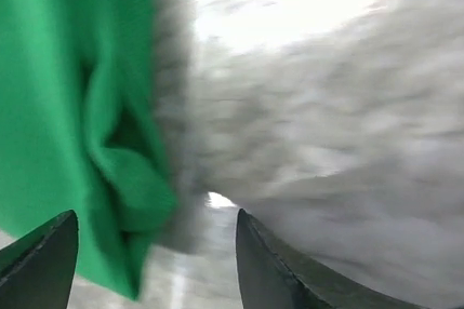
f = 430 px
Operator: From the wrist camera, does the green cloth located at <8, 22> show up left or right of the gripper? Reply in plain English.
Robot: To center on the green cloth located at <8, 22>, the arm must translate left.
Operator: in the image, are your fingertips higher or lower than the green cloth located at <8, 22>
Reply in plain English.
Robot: The fingertips are lower in the image.
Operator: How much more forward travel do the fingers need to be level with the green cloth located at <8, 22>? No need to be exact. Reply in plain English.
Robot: The approach-axis offset between the TCP and the green cloth located at <8, 22> is 8 cm.
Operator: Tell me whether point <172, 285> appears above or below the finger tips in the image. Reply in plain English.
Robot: Point <172, 285> appears below the finger tips in the image.
